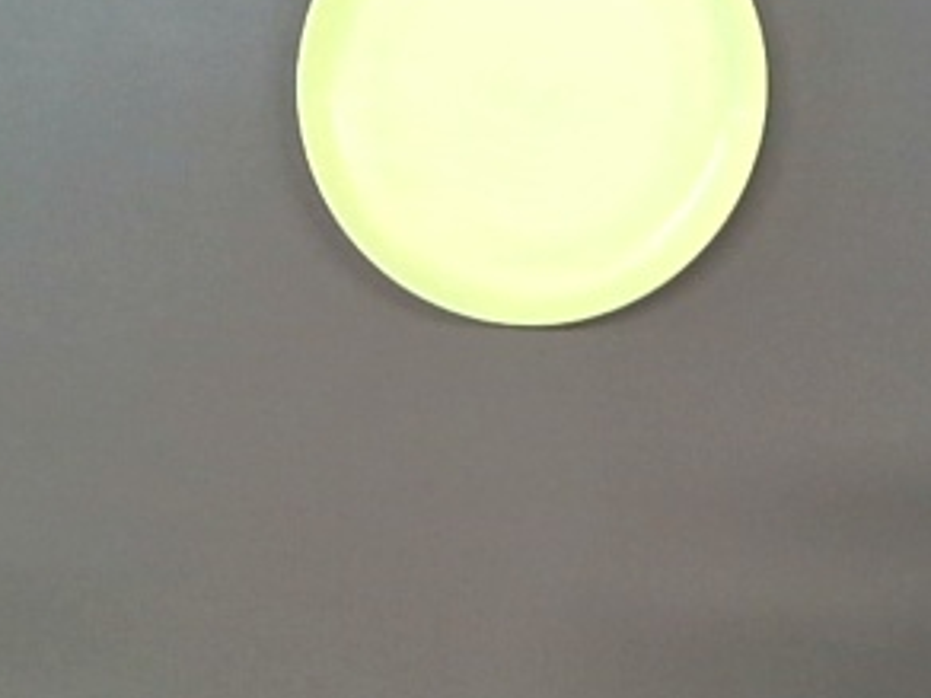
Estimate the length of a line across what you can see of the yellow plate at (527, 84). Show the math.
Real size ~ 18.5 cm
Opposite edges: (298, 87), (766, 87)
Size in pixels = 766 - 298 = 468 px
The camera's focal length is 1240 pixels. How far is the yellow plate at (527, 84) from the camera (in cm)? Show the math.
Distance from the camera = focal length * real size / size in pixels = 1240 * 18.5 / 468 = 49.0 cm
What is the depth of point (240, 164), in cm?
50.9
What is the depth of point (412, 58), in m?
0.494
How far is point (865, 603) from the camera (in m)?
0.525
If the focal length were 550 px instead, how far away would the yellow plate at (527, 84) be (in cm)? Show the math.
Distance from the camera = focal length * real size / size in pixels = 550 * 18.5 / 468 = 21.7 cm
